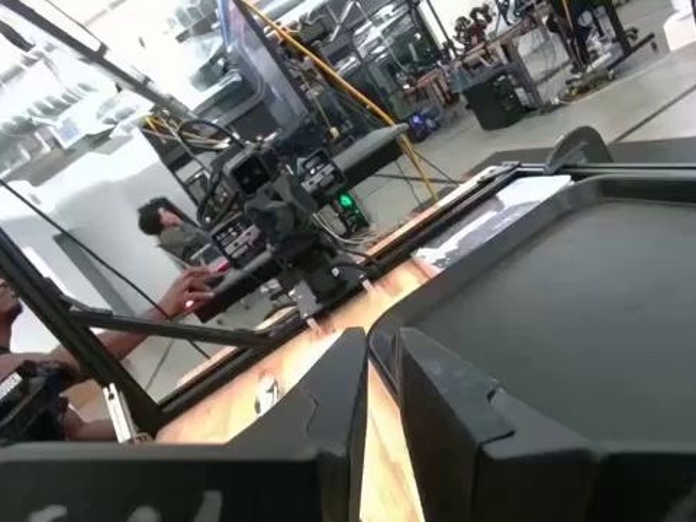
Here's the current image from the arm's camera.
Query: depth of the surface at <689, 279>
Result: 0.364 meters or so.
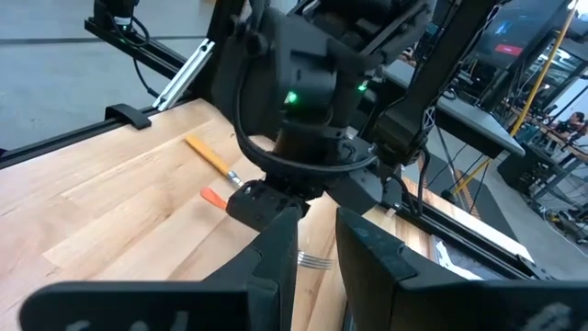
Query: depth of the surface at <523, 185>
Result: 3.818 meters or so.
